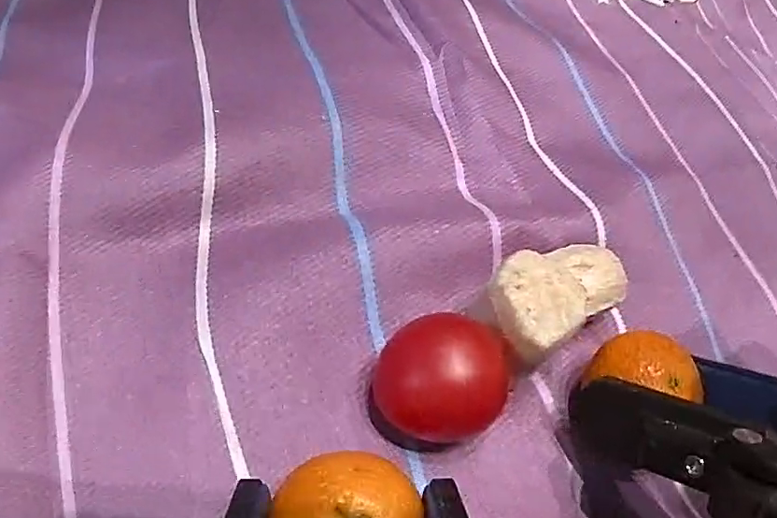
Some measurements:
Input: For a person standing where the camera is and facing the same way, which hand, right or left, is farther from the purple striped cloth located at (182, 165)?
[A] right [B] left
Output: [A] right
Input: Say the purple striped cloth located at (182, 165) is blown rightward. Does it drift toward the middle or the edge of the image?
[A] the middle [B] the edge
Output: [A] the middle
